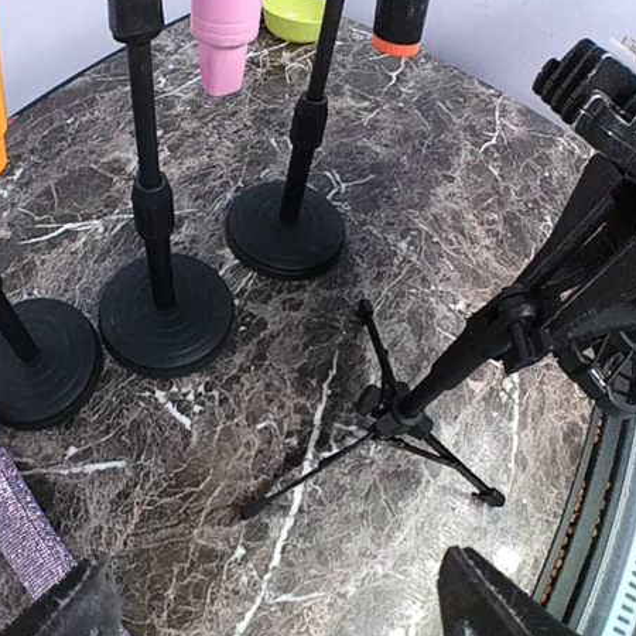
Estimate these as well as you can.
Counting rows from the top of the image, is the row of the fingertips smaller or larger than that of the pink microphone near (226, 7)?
The row number is larger for the fingertips.
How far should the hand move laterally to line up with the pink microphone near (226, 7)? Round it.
Probably 2 cm to the left.
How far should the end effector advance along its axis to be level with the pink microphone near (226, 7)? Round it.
15 cm from the fingertips.
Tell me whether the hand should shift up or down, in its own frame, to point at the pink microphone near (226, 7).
Shift up.
